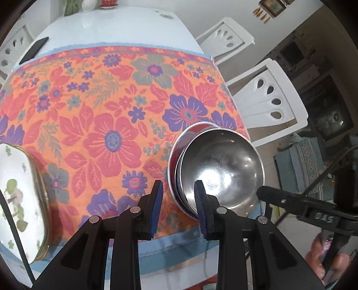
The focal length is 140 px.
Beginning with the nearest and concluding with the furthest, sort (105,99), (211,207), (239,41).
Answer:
(211,207) < (105,99) < (239,41)

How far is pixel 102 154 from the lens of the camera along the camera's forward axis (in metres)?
0.197

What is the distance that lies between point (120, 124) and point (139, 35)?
0.381 metres

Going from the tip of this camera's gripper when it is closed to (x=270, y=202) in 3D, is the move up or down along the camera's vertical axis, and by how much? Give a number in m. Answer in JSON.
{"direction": "down", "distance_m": 0.029}

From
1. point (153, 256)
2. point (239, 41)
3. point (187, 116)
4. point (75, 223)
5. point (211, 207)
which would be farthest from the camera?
point (239, 41)

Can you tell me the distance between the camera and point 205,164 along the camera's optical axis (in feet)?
0.523

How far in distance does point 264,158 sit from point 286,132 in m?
1.336

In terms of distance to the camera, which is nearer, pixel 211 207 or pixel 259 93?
pixel 211 207

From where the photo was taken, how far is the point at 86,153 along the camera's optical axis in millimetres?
186

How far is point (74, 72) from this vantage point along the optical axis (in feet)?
0.700

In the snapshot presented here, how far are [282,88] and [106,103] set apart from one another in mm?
645

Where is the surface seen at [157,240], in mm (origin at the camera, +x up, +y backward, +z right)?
(-148, -184, -31)

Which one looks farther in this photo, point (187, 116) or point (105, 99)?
point (187, 116)

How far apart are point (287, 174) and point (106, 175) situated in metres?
2.059

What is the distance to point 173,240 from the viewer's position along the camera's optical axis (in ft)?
0.630

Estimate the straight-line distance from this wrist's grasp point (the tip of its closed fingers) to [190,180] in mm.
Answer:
24

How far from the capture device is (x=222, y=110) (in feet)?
1.083

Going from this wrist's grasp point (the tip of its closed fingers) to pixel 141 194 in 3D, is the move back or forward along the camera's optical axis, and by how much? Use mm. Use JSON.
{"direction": "forward", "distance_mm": 71}

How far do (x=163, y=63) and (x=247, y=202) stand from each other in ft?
1.188

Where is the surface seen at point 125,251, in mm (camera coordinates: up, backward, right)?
(-47, -46, -24)

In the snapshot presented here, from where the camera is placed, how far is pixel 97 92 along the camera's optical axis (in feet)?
0.733

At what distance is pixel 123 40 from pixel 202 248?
1.935 feet

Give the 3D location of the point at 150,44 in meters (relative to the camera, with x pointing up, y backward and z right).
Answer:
(0.339, -0.343, -0.089)

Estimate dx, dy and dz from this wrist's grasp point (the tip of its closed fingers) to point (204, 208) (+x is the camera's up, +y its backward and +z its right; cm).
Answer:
(-0.3, 5.0, 1.7)

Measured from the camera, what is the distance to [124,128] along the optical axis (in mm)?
225

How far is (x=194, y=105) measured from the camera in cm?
30.3

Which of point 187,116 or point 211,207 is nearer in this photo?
point 211,207
